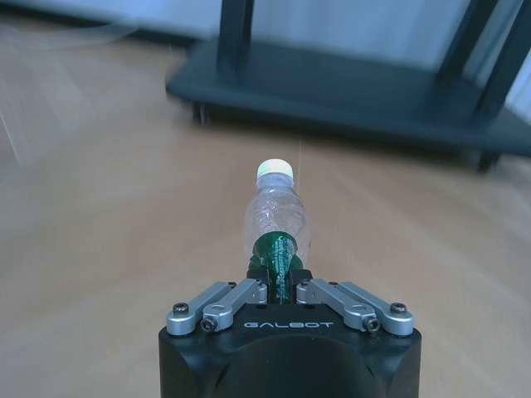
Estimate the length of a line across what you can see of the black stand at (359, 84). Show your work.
Real size ≈ 64.3 cm
Opposite edges: (168, 84), (511, 84)
Size in pixels = 511 - 168 = 343 px
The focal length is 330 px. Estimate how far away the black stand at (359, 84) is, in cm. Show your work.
Distance = focal length * real size / size in pixels = 330 * 64.3 / 343 = 61.9 cm
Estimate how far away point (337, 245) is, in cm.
44.7
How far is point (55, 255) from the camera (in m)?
0.36
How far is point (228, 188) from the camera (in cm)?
49.7
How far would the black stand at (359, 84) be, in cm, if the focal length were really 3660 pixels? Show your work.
Distance = focal length * real size / size in pixels = 3660 * 64.3 / 343 = 686.1 cm
